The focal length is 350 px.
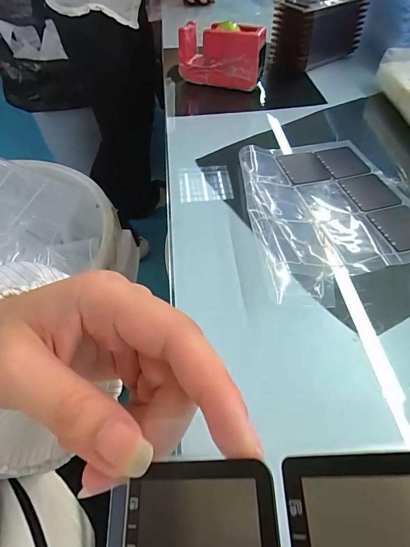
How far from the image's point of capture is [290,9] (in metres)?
0.54

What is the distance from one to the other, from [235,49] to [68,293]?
20.24 inches

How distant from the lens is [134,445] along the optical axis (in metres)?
0.12

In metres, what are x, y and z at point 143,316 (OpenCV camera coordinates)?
(-0.022, 0.015, 0.126)

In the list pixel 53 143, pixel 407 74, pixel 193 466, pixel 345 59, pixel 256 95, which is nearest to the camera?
pixel 193 466

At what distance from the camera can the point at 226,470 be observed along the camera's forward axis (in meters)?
0.10

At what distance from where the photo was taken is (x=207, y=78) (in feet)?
1.81

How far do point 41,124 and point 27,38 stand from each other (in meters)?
0.34

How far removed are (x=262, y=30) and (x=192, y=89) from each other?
14.4cm

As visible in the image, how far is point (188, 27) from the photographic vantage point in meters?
0.53

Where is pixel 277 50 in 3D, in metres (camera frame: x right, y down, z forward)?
(0.127, -0.395, 0.598)

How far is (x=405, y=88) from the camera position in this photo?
46.5cm

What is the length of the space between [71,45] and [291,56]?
69.7 cm

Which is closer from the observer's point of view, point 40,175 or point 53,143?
point 40,175

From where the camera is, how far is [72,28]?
2.854 feet

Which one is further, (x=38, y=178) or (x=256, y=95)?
(x=38, y=178)

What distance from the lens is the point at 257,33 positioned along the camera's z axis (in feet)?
1.62

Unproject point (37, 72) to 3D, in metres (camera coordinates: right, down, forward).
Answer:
(-0.554, -0.663, 1.097)

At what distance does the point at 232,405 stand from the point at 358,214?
12.52 inches

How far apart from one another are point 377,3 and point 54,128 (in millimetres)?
1122

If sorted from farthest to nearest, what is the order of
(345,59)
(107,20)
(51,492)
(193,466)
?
(107,20) → (345,59) → (51,492) → (193,466)

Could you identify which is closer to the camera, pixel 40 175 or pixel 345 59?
pixel 345 59

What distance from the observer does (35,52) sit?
1246mm
